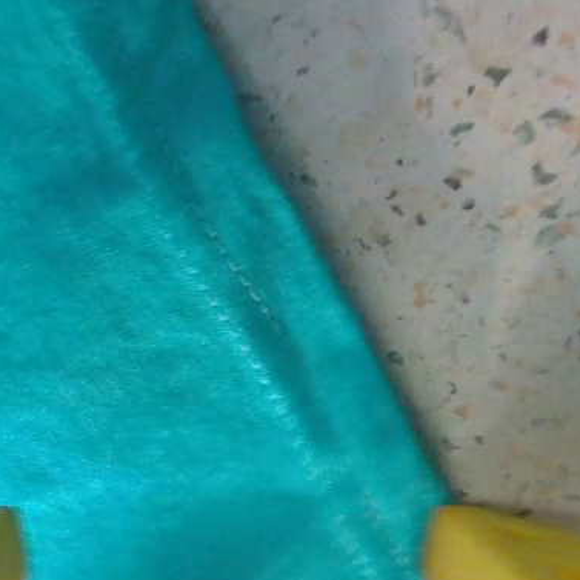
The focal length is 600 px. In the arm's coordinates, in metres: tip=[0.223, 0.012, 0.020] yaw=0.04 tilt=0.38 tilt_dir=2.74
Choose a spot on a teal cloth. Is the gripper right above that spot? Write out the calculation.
Teal cloth: pixel (30, 283)
Where the gripper would land: (249, 497)
Gap right in the picture ≈ -0.041 m
Gap up in the picture ≈ 0.035 m
Picture right, in the arm's axes = (cos(yaw), sin(yaw)) = (cos(0.04), sin(0.04)) = (0.999, 0.040)
Picture up, in the arm's axes = (-sin(yaw), cos(yaw)) = (-0.040, 0.999)
Move = gap right · picture right + gap up · picture up = -0.041 · (0.999, 0.040) + 0.035 · (-0.040, 0.999) = (-0.042, 0.033) m
Target = tip + move = (0.223, 0.012) + (-0.042, 0.033) = (0.181, 0.045) m
Length of the move = √((-0.042)² + 0.033²) = 0.053 m
Lined up (within 0.02 m)? 0.053 ≥ 0.02, so no
